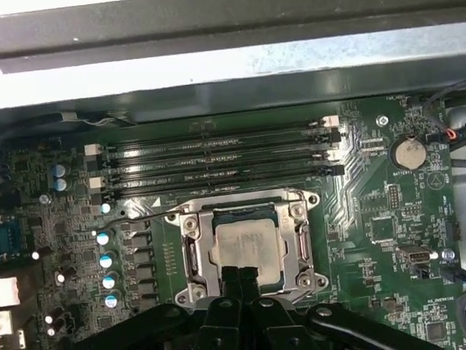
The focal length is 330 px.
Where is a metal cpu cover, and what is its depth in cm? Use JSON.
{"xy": [257, 229], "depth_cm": 21.0}
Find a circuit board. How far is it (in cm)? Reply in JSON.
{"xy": [381, 208], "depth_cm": 21.9}
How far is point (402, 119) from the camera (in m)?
0.22
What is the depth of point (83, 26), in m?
0.07
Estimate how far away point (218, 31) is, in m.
0.07
